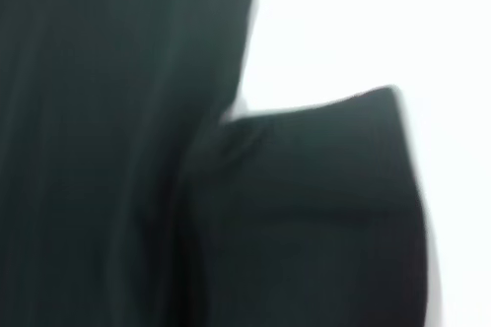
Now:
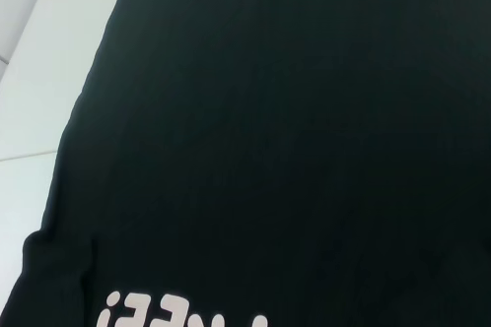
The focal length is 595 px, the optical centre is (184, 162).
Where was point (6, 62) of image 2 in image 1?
out of view
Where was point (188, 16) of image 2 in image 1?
out of view
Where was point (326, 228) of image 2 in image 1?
[21, 111]
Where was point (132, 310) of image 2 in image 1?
out of view
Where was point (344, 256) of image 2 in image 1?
[39, 135]
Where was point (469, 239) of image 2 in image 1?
[146, 83]
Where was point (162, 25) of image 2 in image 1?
out of view
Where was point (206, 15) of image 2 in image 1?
out of view
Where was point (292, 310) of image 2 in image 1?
out of view
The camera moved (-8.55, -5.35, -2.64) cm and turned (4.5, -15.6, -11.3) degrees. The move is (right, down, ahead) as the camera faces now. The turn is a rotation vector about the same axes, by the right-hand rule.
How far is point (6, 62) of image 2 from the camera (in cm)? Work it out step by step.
In image 1: out of view, so can't triangulate
Estimated depth ≈ 92.3 cm
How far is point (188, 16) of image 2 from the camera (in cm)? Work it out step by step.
In image 1: out of view, so can't triangulate
Estimated depth ≈ 61.7 cm
